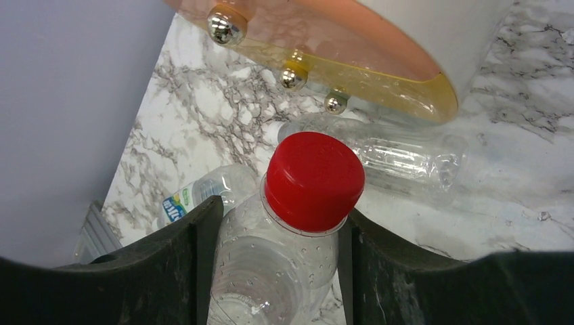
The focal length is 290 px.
Operator: To grasp the red cap, what opening width is needed, in cm? Answer in JSON.
Robot: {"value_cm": 3.4}
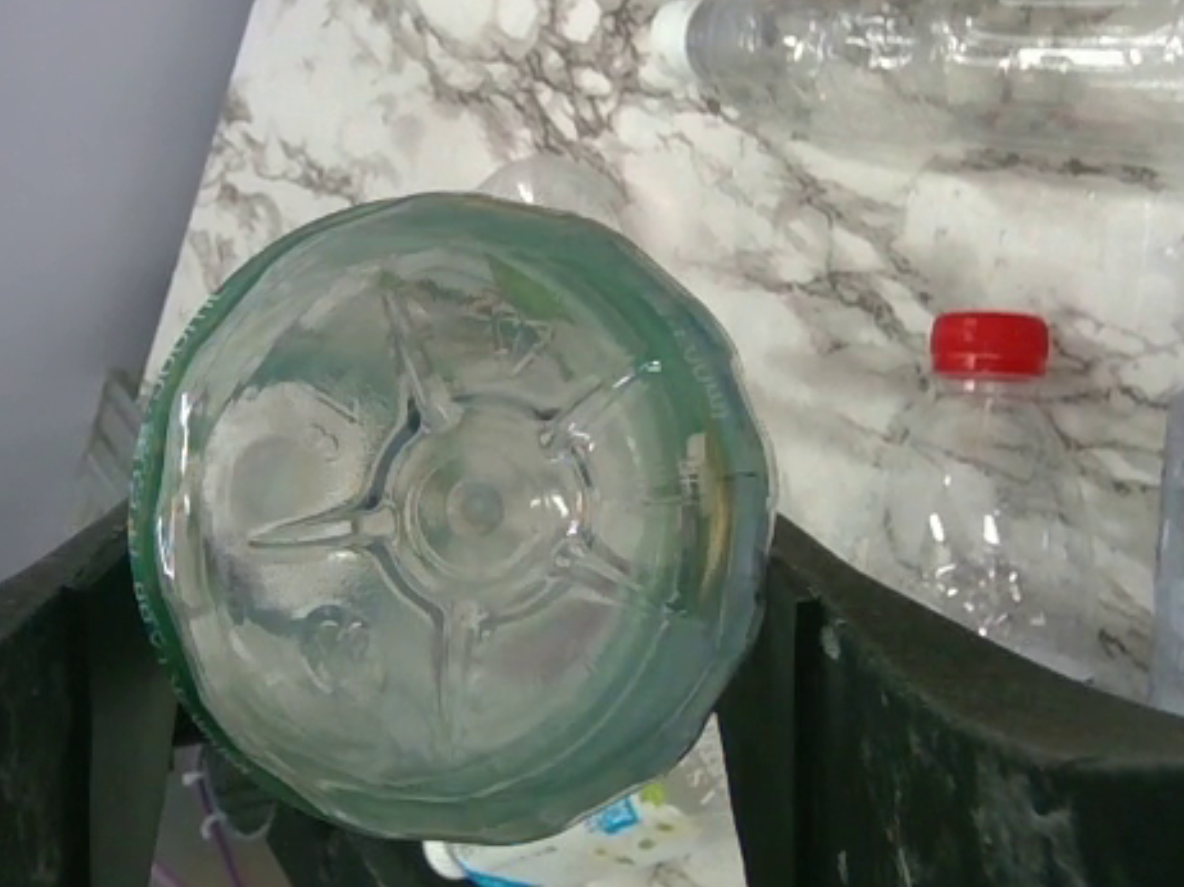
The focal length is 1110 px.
Operator: To grasp the bottle at (447, 539), what opening width is needed, in cm? Answer in JSON.
Robot: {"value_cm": 6.1}
